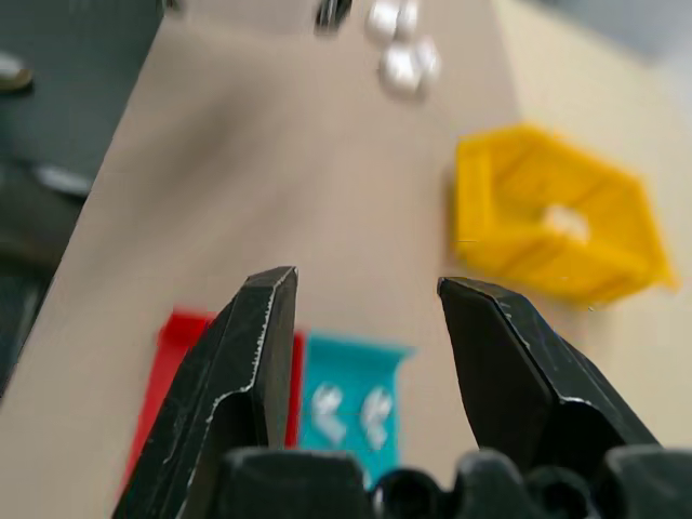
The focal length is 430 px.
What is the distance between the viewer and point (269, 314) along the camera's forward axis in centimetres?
7.1

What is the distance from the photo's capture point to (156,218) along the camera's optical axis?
27.1 cm

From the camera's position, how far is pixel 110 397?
0.709 ft

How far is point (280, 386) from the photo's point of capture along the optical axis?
0.073 meters

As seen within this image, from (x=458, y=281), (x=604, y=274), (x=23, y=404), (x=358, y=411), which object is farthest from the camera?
(x=604, y=274)

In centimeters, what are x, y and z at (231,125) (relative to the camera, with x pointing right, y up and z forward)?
(-8.5, 10.3, 33.3)

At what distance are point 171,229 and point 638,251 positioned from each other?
0.369m

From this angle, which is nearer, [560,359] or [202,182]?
[560,359]

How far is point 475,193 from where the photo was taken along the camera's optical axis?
1.136ft

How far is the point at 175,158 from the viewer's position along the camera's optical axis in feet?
0.977

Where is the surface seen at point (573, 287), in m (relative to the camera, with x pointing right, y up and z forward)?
(0.185, -0.023, 0.338)

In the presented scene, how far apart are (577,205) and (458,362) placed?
0.369 metres

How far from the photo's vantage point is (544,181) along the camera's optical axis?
1.231 ft

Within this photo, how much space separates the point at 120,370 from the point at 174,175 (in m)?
0.134

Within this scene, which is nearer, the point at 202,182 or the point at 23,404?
the point at 23,404

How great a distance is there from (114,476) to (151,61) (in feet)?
0.950

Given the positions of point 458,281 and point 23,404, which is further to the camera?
point 23,404

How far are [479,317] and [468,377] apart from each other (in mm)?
14

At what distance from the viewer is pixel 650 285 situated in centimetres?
33.0

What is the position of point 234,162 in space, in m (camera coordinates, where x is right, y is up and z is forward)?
(-0.079, 0.071, 0.317)

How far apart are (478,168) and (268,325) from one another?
324 mm

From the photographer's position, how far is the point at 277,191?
0.320 m

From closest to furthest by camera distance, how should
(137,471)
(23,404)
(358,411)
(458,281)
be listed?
(137,471)
(458,281)
(23,404)
(358,411)
